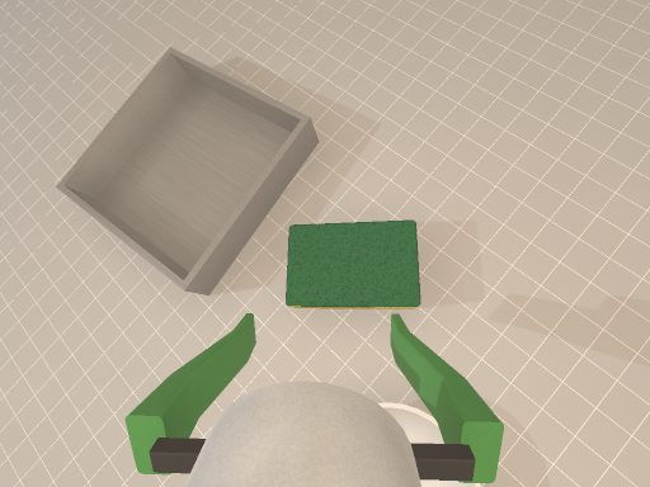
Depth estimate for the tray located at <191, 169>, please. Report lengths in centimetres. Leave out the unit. 31.3
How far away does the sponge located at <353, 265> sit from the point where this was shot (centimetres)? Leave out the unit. 23.3
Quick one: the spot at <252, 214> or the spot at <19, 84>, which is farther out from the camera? spot at <19, 84>
